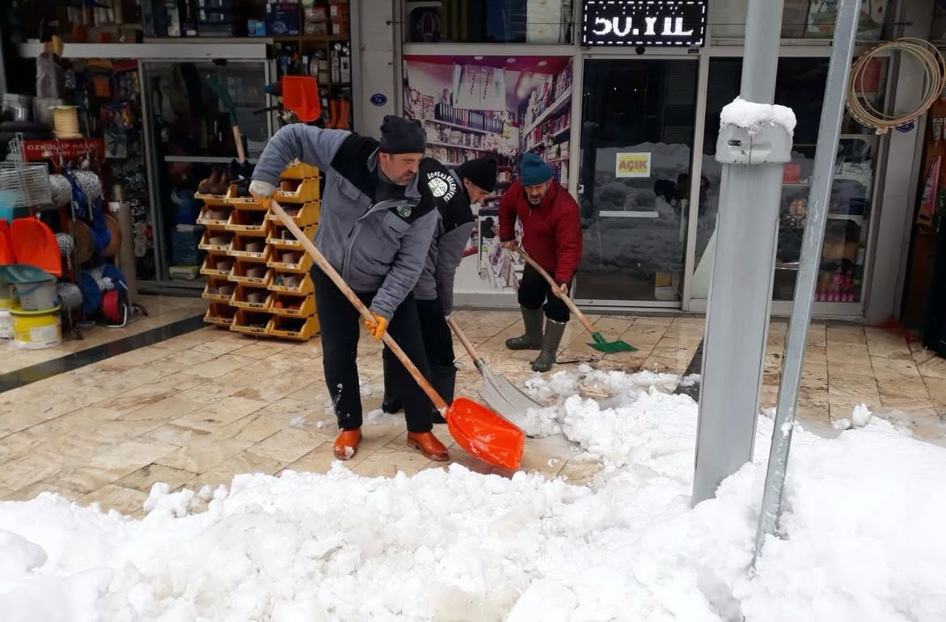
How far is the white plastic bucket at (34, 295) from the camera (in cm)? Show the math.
Edge pixels: (16, 299), (57, 293)
Real size ≈ 33.9 cm
Size in the image = √((57 - 16)² + (299 - 293)²) = 41 px
Focal length ≈ 740 px
Distance = focal length × real size / size in the image = 740 × 33.9 / 41 = 611.9 cm
